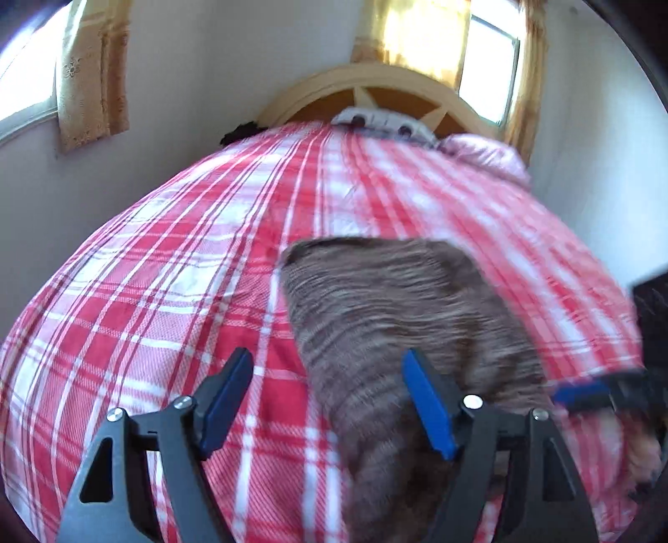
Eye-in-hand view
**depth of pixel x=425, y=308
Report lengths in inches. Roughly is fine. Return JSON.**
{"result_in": 7}

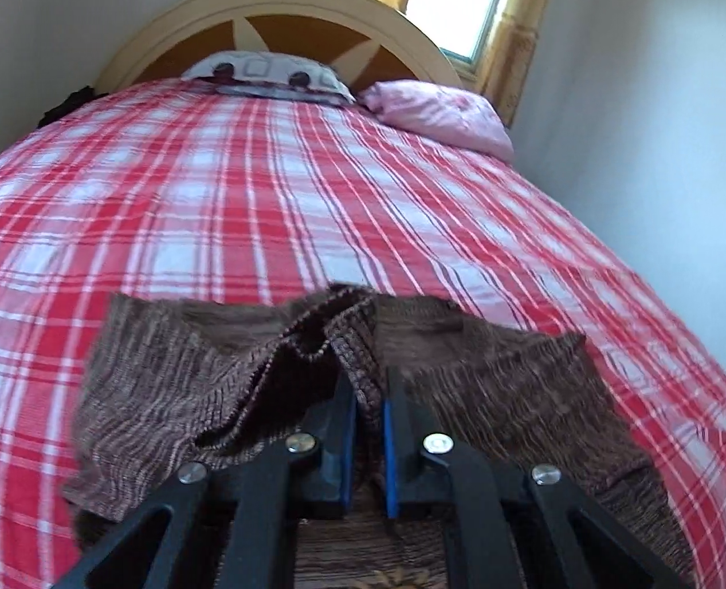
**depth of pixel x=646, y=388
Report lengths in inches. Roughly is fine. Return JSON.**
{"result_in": 13}

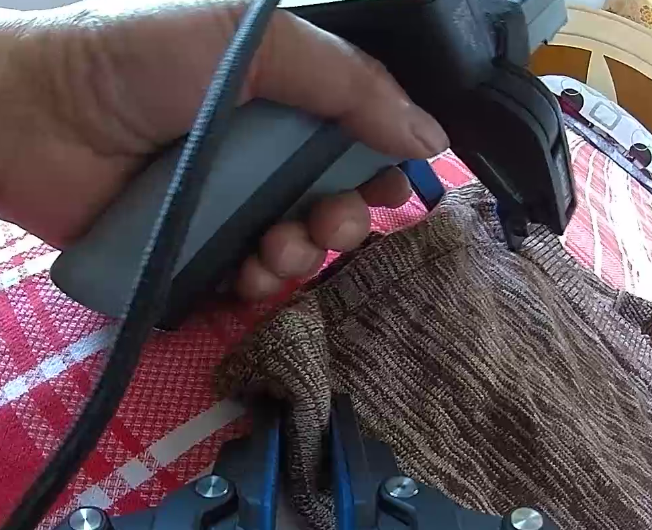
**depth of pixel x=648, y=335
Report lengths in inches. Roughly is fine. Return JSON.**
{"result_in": 9}

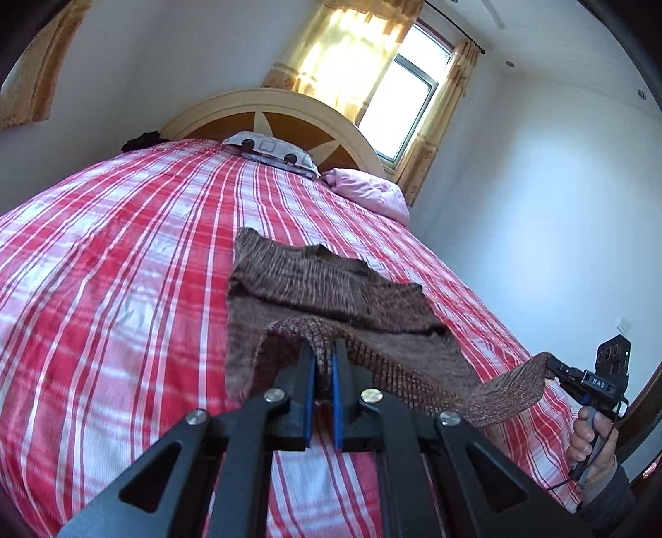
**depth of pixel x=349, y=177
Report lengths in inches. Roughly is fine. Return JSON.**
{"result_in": 57}

